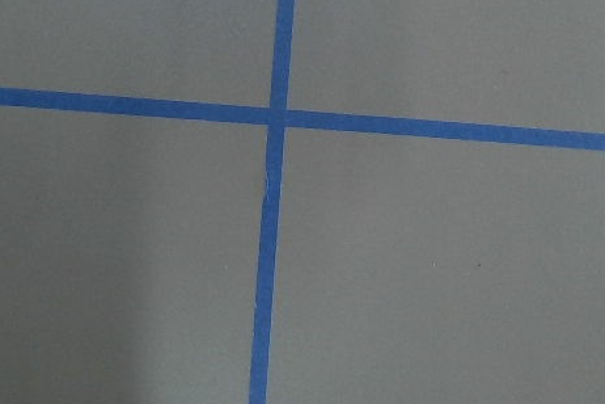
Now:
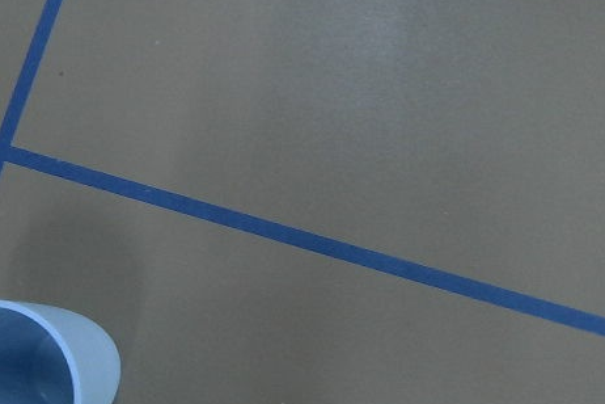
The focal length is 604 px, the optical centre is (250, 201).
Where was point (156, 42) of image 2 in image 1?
out of view
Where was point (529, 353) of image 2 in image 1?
[151, 153]
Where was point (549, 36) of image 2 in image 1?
out of view
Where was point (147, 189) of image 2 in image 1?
out of view
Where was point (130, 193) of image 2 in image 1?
out of view
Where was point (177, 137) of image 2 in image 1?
out of view
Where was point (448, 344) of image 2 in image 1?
[72, 161]
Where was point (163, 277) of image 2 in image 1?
out of view
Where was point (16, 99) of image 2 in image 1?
out of view
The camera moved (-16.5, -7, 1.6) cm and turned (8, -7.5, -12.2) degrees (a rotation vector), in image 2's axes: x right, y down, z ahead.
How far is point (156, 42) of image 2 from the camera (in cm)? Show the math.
Same point in image 1: out of view, so can't triangulate
Depth by eye ≈ 37.3 cm
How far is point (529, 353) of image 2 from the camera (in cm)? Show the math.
Same point in image 1: (151, 153)
Lens distortion: small
Corrected for the turn = (151, 153) rotated by (-8, 7.5, 12.2) degrees = (234, 226)
Disparity in x = 234 − 529 = -295 px
Pixels from centre = 234 − 250 = -16 px
Depth = (focal length × move right − pixels from centre × move ahead) / disparity = (604 × (-16.5) − (-16) × 1.6) / (-295) = (-9966 − (-25.6)) / (-295) = -9940.4 / (-295) = 33.7 cm
